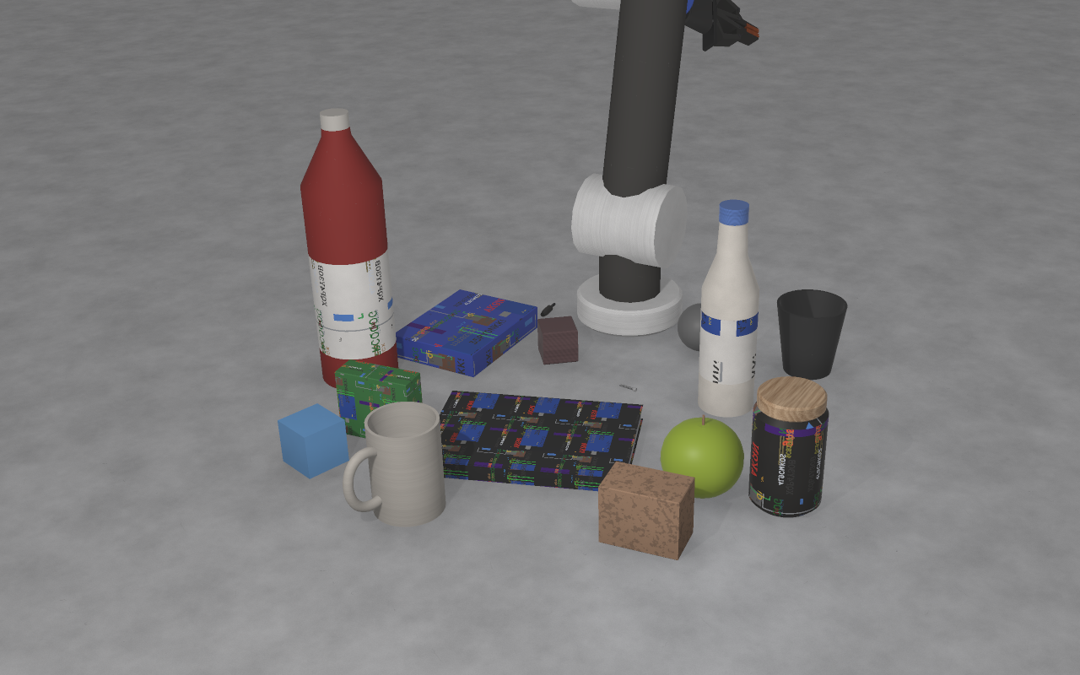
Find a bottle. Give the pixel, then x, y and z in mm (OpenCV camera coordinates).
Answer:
(348,251), at (-206, -92, 1340)

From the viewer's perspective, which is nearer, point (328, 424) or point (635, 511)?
point (635, 511)

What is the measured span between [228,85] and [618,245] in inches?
55.86

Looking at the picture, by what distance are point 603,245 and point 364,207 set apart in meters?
0.313

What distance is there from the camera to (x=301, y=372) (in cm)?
145.9

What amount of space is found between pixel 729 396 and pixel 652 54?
0.407m

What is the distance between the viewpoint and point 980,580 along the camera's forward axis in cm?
108.1

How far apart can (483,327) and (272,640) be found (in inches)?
21.40

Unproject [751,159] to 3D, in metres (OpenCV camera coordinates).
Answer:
(0.355, -0.298, 2.097)

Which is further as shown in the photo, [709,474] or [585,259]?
[585,259]

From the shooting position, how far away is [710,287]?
1289 mm

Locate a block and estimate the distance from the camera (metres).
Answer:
(558,340), 1.447 metres

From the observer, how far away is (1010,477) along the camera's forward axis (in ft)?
4.009

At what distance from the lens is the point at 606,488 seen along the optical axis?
1.115 meters

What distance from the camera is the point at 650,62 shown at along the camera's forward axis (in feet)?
4.702

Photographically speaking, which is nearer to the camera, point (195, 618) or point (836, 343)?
point (195, 618)

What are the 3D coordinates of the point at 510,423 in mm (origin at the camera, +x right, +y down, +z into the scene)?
(-31, 90, 1306)

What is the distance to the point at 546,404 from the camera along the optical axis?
1.339 metres

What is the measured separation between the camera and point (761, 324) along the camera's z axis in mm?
1539
